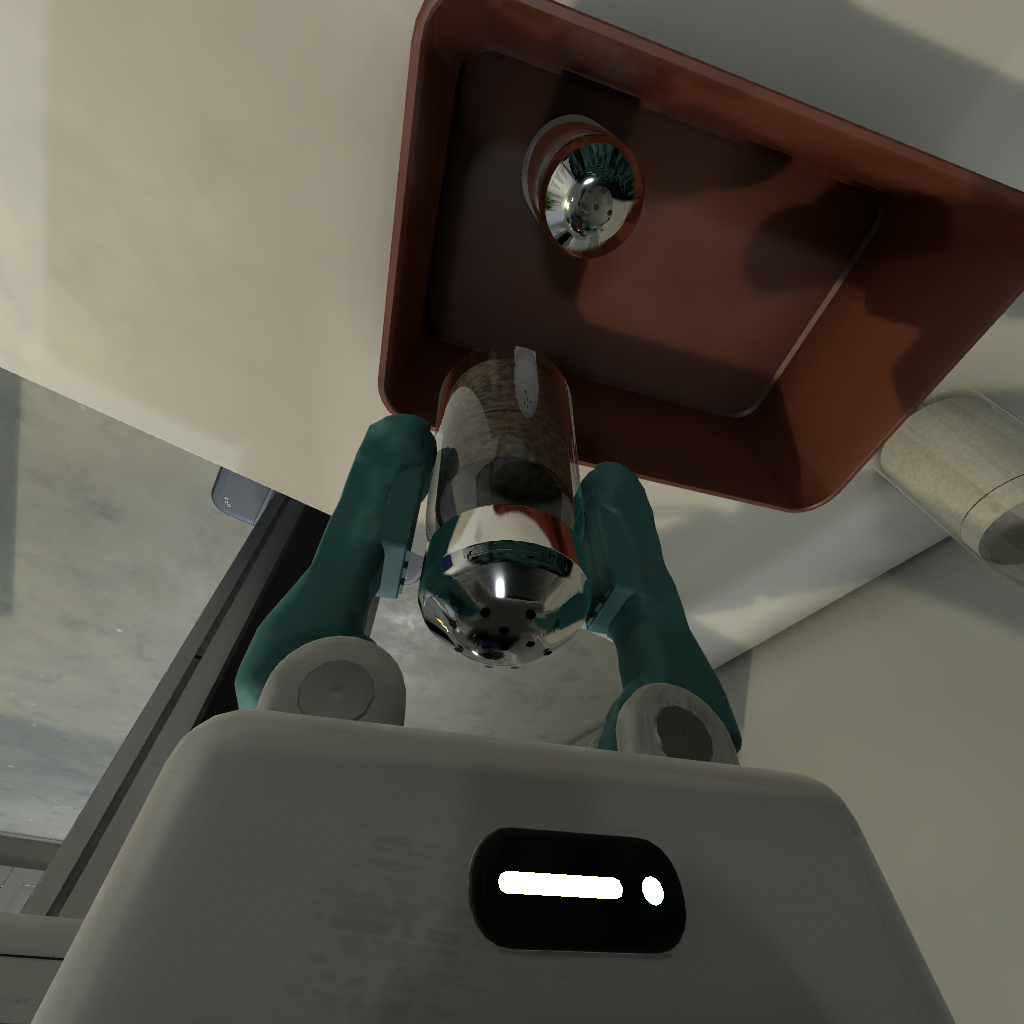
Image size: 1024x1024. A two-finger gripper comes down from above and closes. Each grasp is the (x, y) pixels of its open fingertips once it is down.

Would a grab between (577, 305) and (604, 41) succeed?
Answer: No

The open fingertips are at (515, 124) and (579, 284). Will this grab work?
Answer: Yes

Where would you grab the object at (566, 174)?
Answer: [[511, 194], [657, 193]]

